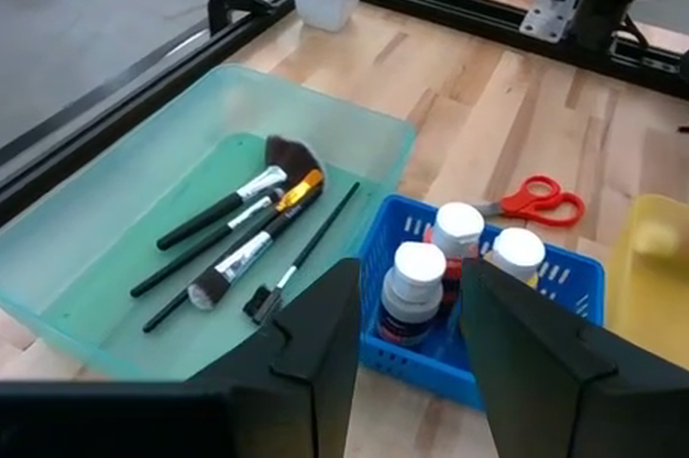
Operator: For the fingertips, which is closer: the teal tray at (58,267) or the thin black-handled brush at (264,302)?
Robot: The closer one is the thin black-handled brush.
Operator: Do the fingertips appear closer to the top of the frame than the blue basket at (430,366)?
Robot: Yes.
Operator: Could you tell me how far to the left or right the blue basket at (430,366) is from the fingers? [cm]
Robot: Something like 2.3 centimeters right.
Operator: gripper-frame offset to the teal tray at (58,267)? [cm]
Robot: The gripper should go 22.2 centimeters left, 10.6 centimeters down and 19.6 centimeters forward.
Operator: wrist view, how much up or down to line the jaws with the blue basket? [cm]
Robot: I'd say 12.5 centimeters down.
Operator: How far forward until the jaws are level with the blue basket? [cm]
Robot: Roughly 12.2 centimeters ahead of the tips.
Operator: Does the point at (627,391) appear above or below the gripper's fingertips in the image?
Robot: In the image, the point at (627,391) is below the gripper's fingertips.
